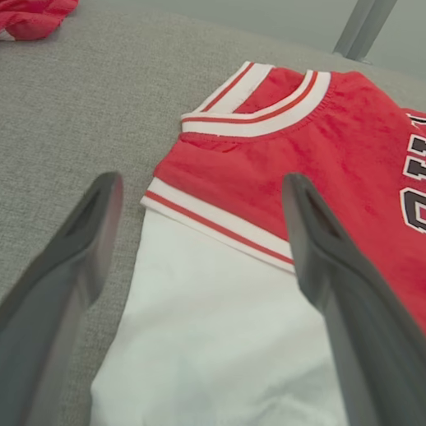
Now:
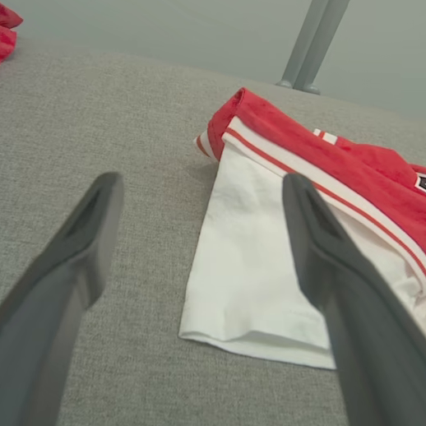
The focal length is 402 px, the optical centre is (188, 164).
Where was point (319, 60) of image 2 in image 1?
[376, 32]
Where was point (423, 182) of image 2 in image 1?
moved
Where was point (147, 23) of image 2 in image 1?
out of view
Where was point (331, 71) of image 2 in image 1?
[387, 45]
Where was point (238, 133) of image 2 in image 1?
moved
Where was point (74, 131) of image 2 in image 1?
[139, 88]
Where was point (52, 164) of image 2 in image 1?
[120, 119]
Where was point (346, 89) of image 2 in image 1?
[401, 64]
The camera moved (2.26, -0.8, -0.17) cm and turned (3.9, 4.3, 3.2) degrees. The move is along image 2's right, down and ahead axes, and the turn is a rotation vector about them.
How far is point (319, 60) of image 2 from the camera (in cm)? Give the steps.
Same point in image 1: (376, 32)
Lens distortion: small
Without the rotation = (376, 32) rotated by (-3.9, -4.3, -3.2) degrees = (331, 56)
Parallax in x = 331 - 319 = 12 px
Pixels from centre = 331 - 188 = 143 px
Depth = (focal length * move right - pixels from centre * move ahead) / parallax = (402 * 2.26 - 143 * (-0.17)) / 12 = (908.52 - (-24.31)) / 12 = 932.83 / 12 = 77.7 cm
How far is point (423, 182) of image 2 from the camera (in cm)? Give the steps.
Same point in image 1: it moved, so can't triangulate
Estimated depth ~ 26.2 cm
